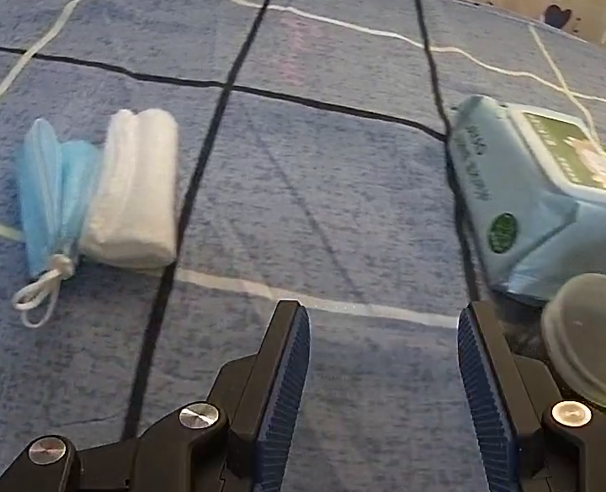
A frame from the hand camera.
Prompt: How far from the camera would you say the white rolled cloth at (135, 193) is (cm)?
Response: I'd estimate 24.9 cm.

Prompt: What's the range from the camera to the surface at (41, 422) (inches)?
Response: Estimated at 7.5 in.

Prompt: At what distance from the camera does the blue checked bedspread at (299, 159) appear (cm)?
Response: Its depth is about 32.5 cm.

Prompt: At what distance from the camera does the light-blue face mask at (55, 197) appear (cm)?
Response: Close to 23.2 cm.

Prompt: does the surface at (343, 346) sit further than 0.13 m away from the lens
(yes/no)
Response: yes

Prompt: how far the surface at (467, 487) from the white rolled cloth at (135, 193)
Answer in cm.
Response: Somewhere around 20.9 cm.

